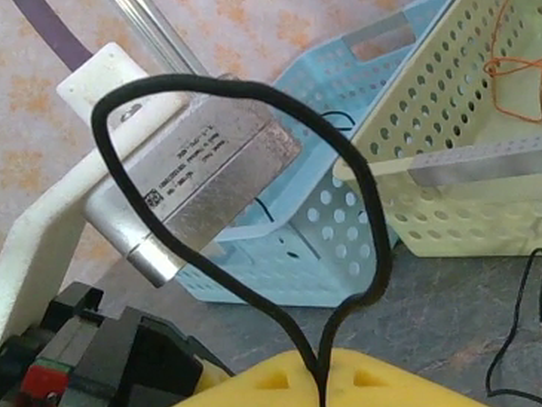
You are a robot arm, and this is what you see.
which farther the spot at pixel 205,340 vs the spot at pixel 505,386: spot at pixel 205,340
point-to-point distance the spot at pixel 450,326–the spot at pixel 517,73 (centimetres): 24.6
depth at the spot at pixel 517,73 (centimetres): 44.9
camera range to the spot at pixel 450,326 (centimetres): 30.4
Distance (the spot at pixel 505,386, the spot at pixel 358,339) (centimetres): 10.2
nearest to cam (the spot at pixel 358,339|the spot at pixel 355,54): spot at pixel 358,339
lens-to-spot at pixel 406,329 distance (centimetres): 32.5
